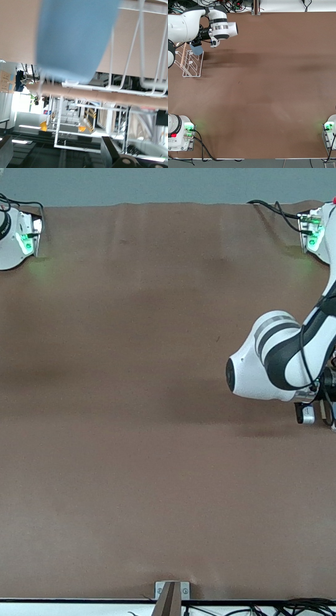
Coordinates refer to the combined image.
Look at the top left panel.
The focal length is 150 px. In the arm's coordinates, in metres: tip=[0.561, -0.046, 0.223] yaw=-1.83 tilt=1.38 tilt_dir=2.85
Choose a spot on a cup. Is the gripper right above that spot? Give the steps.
Cup: at (74, 34)
Going straight down, the gripper lands at: (63, 92)
Offset right in the image ≈ 0.005 m
Offset up in the image ≈ 0.047 m
Image right, in the arm's axes = (cos(yaw), sin(yaw)) = (cos(-1.83), sin(-1.83)) = (-0.256, -0.967)
Image up, in the arm's axes = (-sin(yaw), cos(yaw)) = (0.967, -0.256)
Move = offset right × image right + offset up × image up = 0.005 × (-0.256, -0.967) + 0.047 × (0.967, -0.256) = (0.044, -0.017) m
Goal = tip + move = (0.561, -0.046) + (0.044, -0.017) = (0.605, -0.063) m
Length of the move = √(0.044² + (-0.017)²) = 0.047 m
Lined up (within 0.02 m)? 0.047 ≥ 0.02, so no
